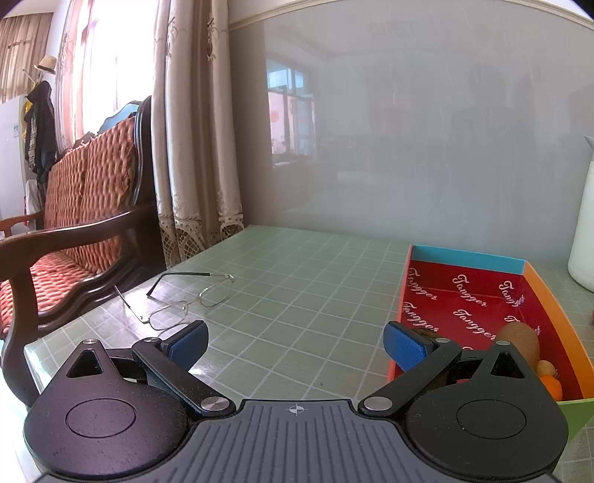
Any idea how far the red cushion at (67, 197) is from the spot at (361, 204)? Answer: Around 131.7 cm
Quick check: how far is the spot at (397, 464) from the spot at (118, 233)? Answer: Around 71.0 cm
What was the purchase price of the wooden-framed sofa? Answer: The price of the sofa cannot be determined from the photo.
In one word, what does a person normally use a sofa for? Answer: Sitting
Q: distance between the spot at (152, 206) and the spot at (446, 188)? Answer: Around 67.7 cm
how far is it the spot at (338, 325) to the spot at (463, 105) Answer: Around 44.0 cm
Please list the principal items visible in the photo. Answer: Table, eyeglasses, open box, sofa, curtains, gripper
